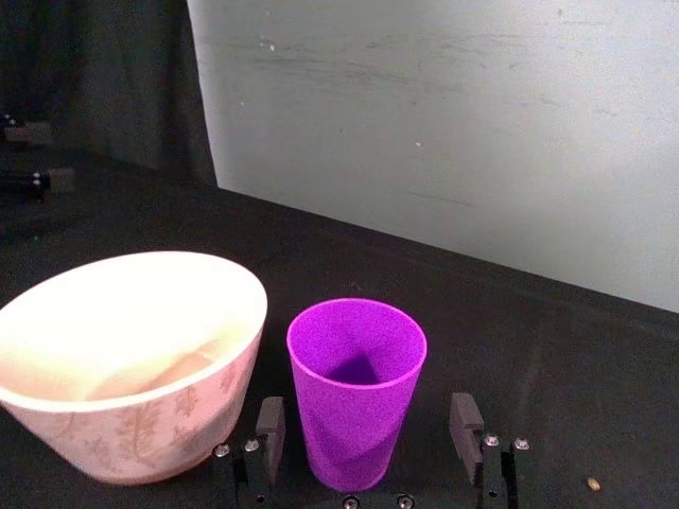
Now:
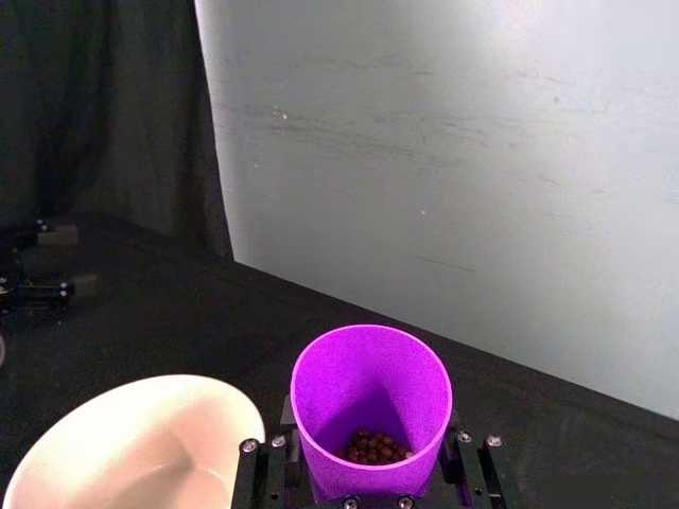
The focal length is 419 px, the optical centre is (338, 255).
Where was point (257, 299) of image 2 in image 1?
[248, 219]
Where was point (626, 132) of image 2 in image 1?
[634, 42]
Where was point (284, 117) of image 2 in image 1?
[272, 48]
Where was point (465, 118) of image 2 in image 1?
[463, 38]
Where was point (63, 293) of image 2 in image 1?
[36, 182]
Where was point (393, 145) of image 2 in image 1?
[387, 73]
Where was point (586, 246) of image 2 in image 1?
[586, 171]
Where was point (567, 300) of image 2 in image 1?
[565, 230]
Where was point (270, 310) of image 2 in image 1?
[262, 228]
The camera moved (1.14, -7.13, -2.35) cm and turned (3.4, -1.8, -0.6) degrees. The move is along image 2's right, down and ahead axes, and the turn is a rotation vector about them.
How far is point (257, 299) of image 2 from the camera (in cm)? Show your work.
Same point in image 1: (248, 219)
Lens distortion: small
With the camera's turn undone = (248, 219) rotated by (-3.4, 1.8, 0.6) degrees = (262, 243)
Disparity in y = 243 - 299 = -56 px
Pixels from centre = 243 - 255 = -12 px
Depth = (focal length * move down - pixels from centre * move ahead) / disparity = (419 * (-7.13) - (-12) * (-2.35)) / (-56) = (-2987.47 - 28.2) / (-56) = -3015.67 / (-56) = 53.9 cm
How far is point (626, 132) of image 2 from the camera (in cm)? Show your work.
Same point in image 1: (634, 42)
Lens distortion: small
With the camera's turn undone = (634, 42) rotated by (-3.4, 1.8, 0.6) degrees = (648, 71)
Disparity in y = 71 - 132 = -61 px
Pixels from centre = 71 - 255 = -184 px
Depth = (focal length * move down - pixels from centre * move ahead) / disparity = (419 * (-7.13) - (-184) * (-2.35)) / (-61) = (-2987.47 - 432.4) / (-61) = -3419.87 / (-61) = 56.1 cm
